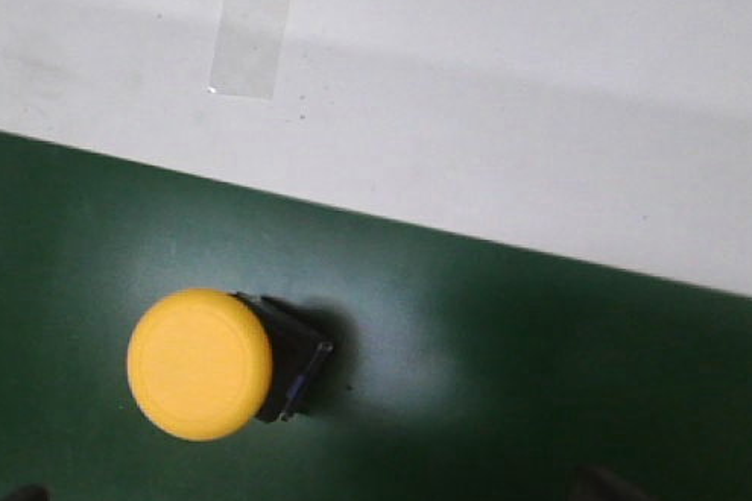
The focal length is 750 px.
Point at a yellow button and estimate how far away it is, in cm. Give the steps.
Pixel: (199, 352)
Edges: (199, 289), (199, 439)
Apparent size = 439 - 289 = 150 px
True size ≈ 3.7 cm
Depth = focal length · true size / apparent size = 750 · 3.7 / 150 = 18.5 cm
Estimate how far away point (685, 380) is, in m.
0.229
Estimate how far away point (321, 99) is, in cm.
32.8
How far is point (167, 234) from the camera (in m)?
0.270
